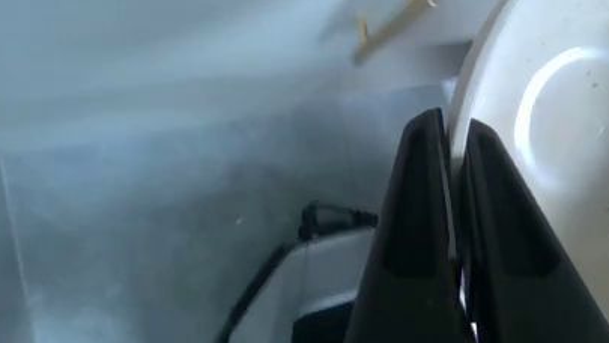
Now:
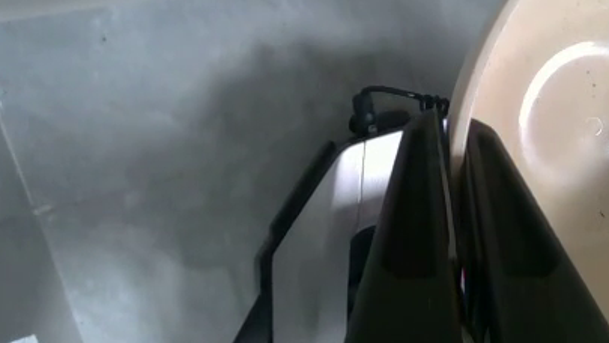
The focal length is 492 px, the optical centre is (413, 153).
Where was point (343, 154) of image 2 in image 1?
[290, 256]
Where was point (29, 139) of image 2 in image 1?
[34, 238]
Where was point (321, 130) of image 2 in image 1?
[277, 235]
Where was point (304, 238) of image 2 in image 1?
[254, 322]
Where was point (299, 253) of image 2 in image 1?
[250, 335]
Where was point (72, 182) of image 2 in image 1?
[64, 275]
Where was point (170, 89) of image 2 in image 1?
[155, 199]
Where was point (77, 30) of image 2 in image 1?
[87, 153]
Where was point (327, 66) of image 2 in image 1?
[285, 184]
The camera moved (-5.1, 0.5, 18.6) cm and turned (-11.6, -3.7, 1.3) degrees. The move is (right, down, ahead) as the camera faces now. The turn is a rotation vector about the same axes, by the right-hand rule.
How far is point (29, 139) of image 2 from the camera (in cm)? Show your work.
In image 1: (34, 238)
Lens distortion: small
With the camera's turn undone = (34, 238) rotated by (11.6, 3.7, -1.3) degrees = (88, 144)
Disparity in x = 88 - 29 = 59 px
Pixels from centre = 88 - 413 = -325 px
Depth = (focal length × move right - pixels from centre × move ahead) / disparity = (492 × (-5.1) - (-325) × 18.6) / 59 = (-2509.2 - (-6045)) / 59 = 3535.8 / 59 = 59.9 cm
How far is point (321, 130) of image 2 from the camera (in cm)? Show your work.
In image 1: (277, 235)
Lens distortion: small
With the camera's turn undone = (277, 235) rotated by (11.6, 3.7, -1.3) degrees = (313, 137)
Disparity in x = 313 - 321 = -8 px, too small to triangulate
Depth ≈ 74.1 cm
